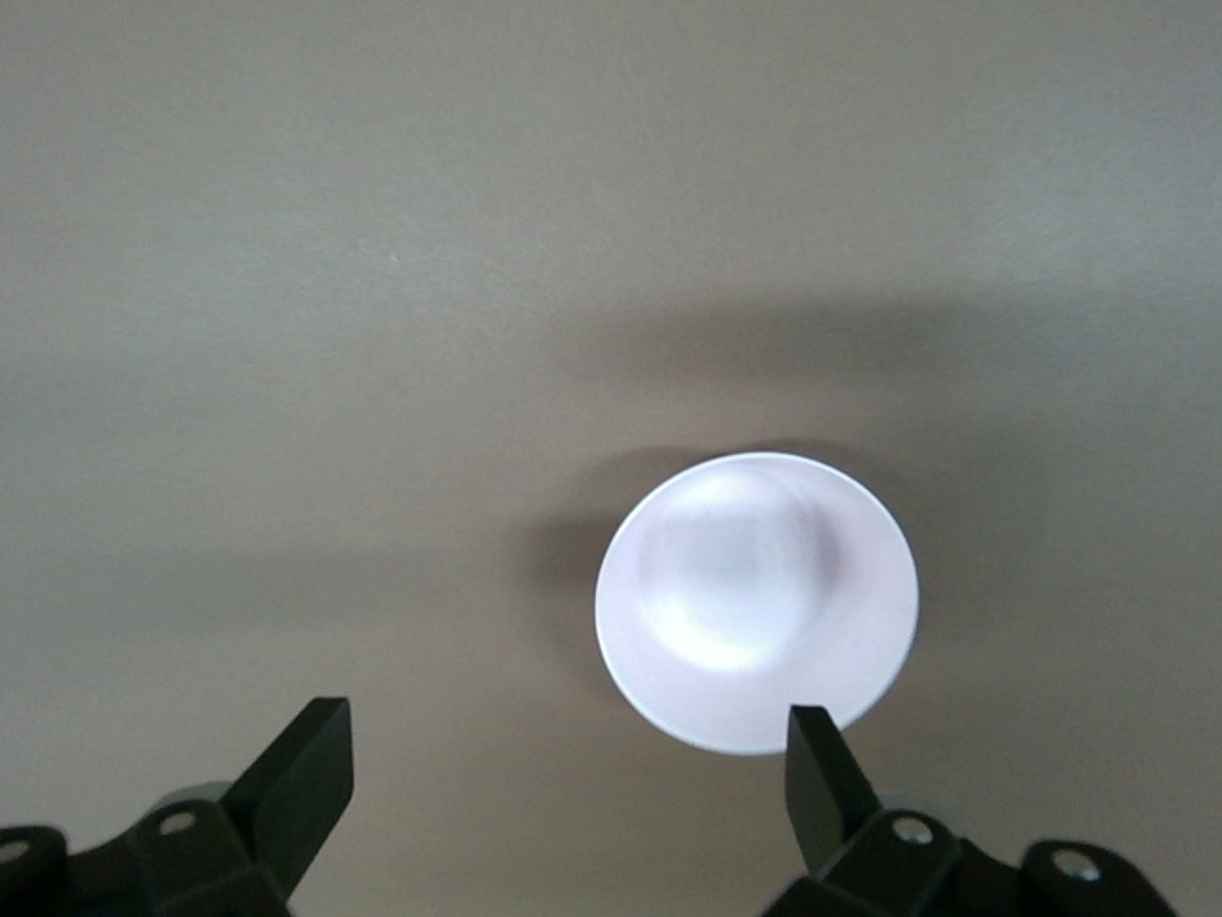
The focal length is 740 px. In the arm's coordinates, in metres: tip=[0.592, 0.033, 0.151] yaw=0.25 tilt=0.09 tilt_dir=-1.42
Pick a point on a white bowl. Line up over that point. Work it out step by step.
White bowl: at (757, 593)
Where the gripper would land: (595, 553)
Offset right in the image ≈ 0.069 m
Offset up in the image ≈ -0.019 m
Image right, in the arm's axes = (cos(yaw), sin(yaw)) = (cos(0.25), sin(0.25)) = (0.969, 0.247)
Image up, in the arm's axes = (-sin(yaw), cos(yaw)) = (-0.247, 0.969)
Move = offset right * image right + offset up * image up = 0.069 * (0.969, 0.247) + (-0.019) * (-0.247, 0.969) = (0.072, -0.001) m
New position = tip + move = (0.592, 0.033) + (0.072, -0.001) = (0.664, 0.032) m
Length of the move = sqrt(0.072^2 + (-0.001)^2) = 0.072 m
Lined up to begin with (within 0.02 m)? 0.072 >= 0.02, so no
